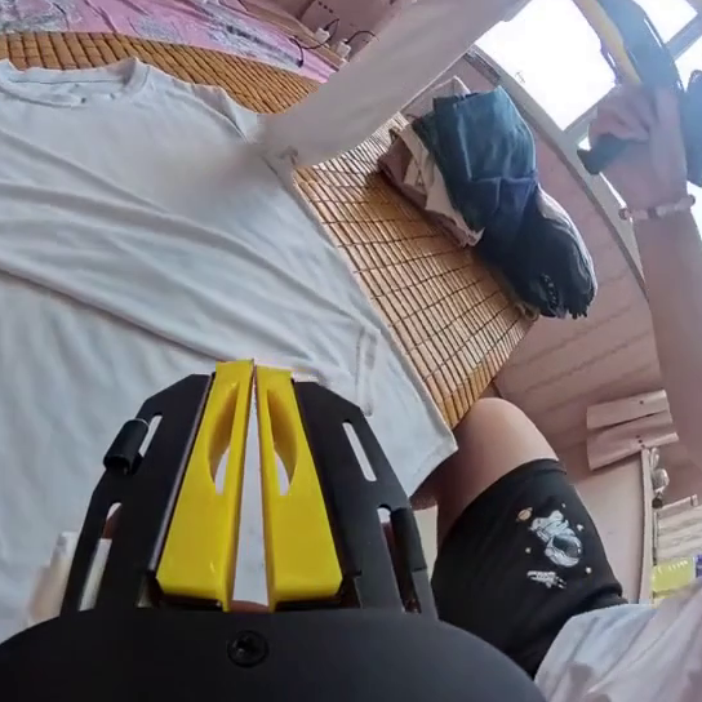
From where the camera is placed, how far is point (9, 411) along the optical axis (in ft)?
0.468

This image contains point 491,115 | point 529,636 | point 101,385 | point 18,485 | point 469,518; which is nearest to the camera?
point 18,485

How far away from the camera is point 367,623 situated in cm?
4.9

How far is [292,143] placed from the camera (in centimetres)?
42.5

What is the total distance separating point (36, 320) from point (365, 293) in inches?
13.26

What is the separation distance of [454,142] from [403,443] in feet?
1.726

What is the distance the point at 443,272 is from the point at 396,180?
202 mm

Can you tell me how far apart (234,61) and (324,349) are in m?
0.646

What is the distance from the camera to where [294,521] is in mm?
69

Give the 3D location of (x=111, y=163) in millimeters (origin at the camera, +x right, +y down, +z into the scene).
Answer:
(-223, -191, 275)

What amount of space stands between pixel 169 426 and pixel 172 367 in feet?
0.548

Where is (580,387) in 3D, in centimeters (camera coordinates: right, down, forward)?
(104.7, 15.1, 151.0)

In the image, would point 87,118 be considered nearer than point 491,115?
Yes

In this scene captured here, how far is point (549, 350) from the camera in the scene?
5.050 ft

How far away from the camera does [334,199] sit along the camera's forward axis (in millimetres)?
502

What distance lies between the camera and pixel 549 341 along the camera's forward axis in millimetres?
1524

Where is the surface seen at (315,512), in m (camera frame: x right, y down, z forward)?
(-0.006, 0.034, 0.072)

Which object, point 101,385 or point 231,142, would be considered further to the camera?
point 231,142

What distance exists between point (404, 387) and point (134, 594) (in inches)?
14.51

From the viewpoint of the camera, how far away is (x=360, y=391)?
343mm

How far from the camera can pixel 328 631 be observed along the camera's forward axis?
4.7 centimetres

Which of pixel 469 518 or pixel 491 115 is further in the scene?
pixel 491 115

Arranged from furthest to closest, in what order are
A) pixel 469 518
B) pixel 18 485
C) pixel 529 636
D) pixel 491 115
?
1. pixel 491 115
2. pixel 469 518
3. pixel 529 636
4. pixel 18 485
